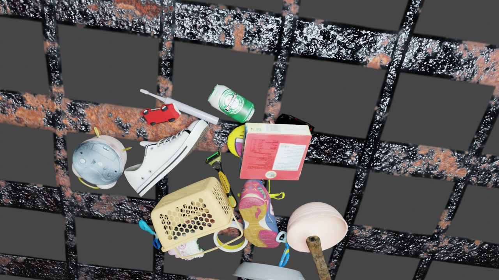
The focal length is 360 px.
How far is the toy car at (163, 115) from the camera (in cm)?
81.9
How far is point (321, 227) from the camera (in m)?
0.864
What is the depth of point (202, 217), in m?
0.821
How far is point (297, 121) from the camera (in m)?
0.806
